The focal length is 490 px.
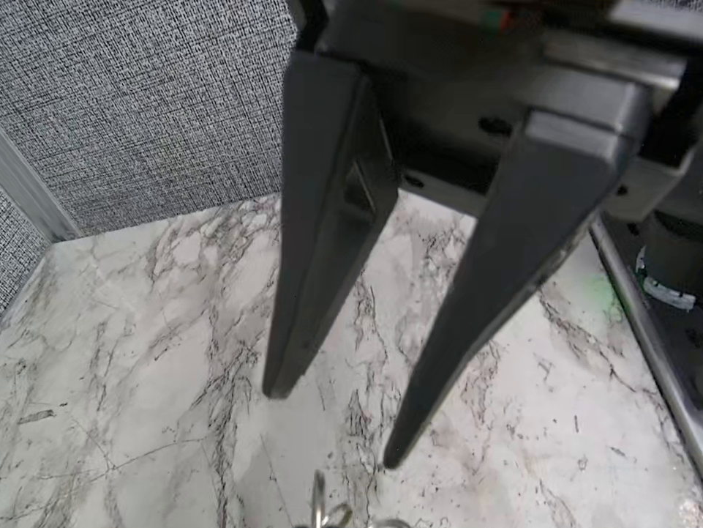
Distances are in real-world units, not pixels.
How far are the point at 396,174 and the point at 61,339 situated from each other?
546mm

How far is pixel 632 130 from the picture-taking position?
3.83 inches

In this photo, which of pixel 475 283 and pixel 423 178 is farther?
pixel 423 178

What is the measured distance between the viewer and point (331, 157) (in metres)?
0.113

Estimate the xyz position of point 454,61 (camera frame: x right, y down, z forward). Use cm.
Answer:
(2.1, -3.9, 10.6)

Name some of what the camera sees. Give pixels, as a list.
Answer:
- topmost thin wire ring (318, 510)

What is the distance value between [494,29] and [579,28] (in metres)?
0.016

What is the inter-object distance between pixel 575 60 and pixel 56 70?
0.699m

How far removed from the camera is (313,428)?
0.392 meters

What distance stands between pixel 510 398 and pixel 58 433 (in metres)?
0.417

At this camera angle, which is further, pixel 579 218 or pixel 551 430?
pixel 551 430

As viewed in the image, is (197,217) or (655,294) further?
(197,217)

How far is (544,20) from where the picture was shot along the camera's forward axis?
0.105 m

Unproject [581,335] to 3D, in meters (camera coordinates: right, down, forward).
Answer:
(0.175, 0.052, 0.395)

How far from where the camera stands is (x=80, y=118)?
2.157 feet

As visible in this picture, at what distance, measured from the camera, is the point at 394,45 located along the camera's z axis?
109 millimetres

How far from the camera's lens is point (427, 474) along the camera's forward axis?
347 millimetres

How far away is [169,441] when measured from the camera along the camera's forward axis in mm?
417
